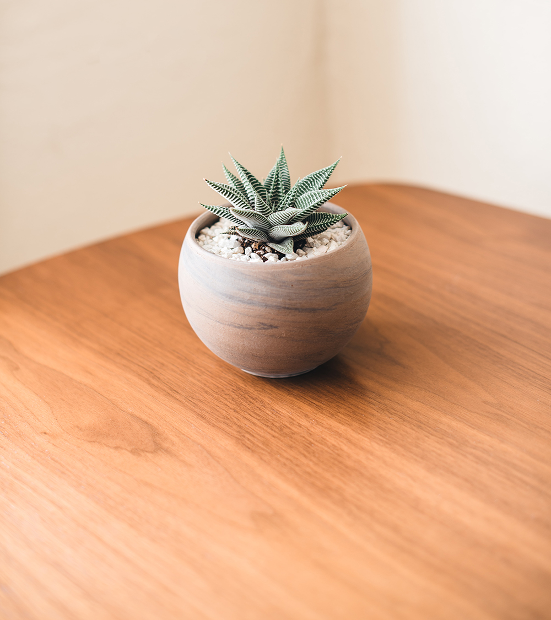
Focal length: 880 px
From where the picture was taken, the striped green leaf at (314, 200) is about 423 millimeters away.
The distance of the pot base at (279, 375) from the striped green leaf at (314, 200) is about 92 millimeters.
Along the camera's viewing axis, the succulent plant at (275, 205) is 448 millimeters out.
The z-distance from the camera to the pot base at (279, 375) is 449 millimeters.
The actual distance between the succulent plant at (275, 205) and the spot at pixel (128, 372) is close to 119 millimeters.
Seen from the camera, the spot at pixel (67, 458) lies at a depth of 411 millimeters.
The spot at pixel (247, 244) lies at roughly 439 millimeters from the camera.
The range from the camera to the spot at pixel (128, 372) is 468 millimeters.
